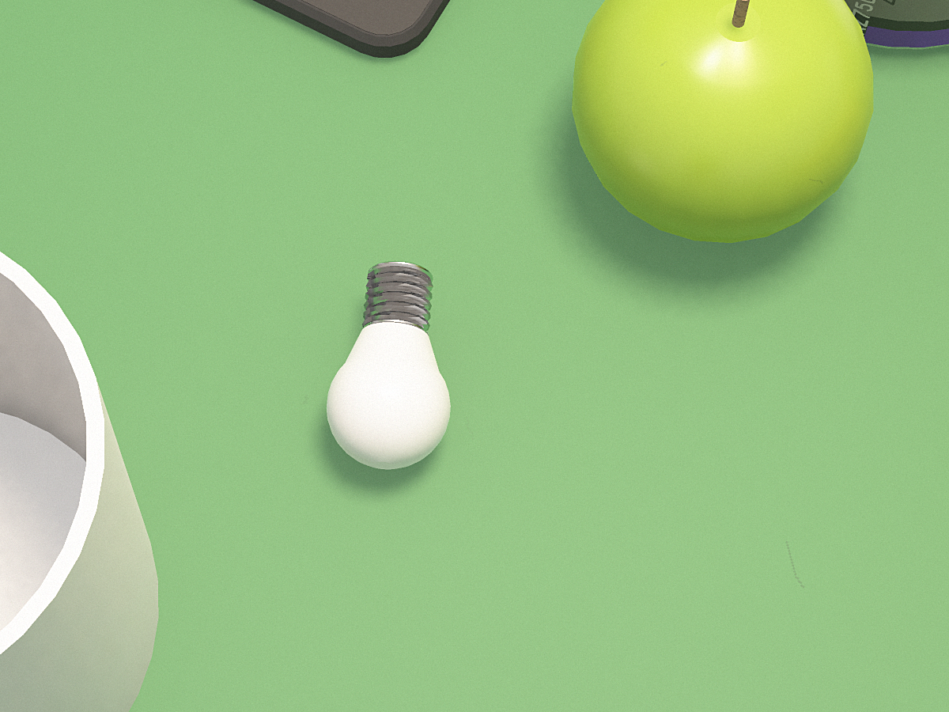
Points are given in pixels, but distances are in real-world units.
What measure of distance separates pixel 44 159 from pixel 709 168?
5.79 inches

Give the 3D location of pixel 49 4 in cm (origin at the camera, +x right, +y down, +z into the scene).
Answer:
(-9.4, -7.8, 54.3)

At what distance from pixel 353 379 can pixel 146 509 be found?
0.052 m

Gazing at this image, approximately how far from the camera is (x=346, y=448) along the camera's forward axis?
1.607 feet

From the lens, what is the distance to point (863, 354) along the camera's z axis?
20.26 inches

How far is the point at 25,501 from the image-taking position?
0.494 m

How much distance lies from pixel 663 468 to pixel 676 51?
8.6cm

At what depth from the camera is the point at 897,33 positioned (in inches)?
20.95

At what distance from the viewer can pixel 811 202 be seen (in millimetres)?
495

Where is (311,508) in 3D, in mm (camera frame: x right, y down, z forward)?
(-33, 31, 499)

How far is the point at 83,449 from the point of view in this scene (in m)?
0.489

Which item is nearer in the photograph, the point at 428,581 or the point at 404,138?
the point at 428,581

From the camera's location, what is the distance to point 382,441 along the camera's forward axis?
1.588 feet

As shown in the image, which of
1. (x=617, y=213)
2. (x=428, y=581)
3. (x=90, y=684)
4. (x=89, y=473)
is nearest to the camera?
(x=89, y=473)

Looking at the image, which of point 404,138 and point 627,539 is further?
point 404,138

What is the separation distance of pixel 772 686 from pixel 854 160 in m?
0.108

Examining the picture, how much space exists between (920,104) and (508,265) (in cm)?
9.9

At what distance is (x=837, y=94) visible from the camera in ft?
1.585

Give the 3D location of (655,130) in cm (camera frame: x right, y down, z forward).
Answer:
(3.5, -4.4, 48.1)

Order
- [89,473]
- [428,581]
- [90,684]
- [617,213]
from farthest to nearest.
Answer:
[617,213] > [428,581] > [90,684] > [89,473]

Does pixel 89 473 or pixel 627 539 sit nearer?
pixel 89 473

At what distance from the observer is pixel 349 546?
496 millimetres
